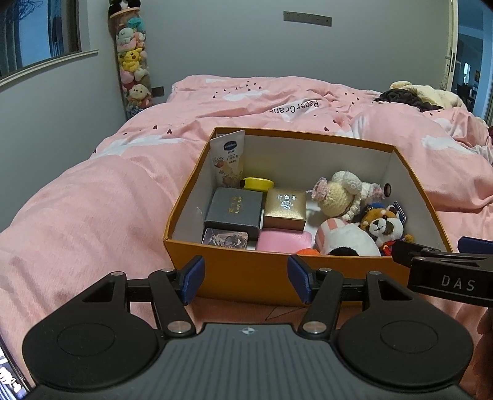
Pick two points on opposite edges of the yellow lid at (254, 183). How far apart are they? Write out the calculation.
Physical size ≈ 5.3 cm
Endpoints: (240, 181), (273, 187)
Size in the image = √((273 - 240)² + (187 - 181)²) = 34 px
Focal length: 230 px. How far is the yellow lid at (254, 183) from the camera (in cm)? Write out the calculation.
Distance from the camera = focal length × physical size / size in the image = 230 × 5.3 / 34 = 35.9 cm
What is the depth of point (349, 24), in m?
1.349
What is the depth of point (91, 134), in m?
1.291
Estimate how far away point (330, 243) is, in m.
0.252
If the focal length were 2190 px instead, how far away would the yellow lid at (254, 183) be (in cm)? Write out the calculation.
Distance from the camera = focal length × physical size / size in the image = 2190 × 5.3 / 34 = 341.4 cm
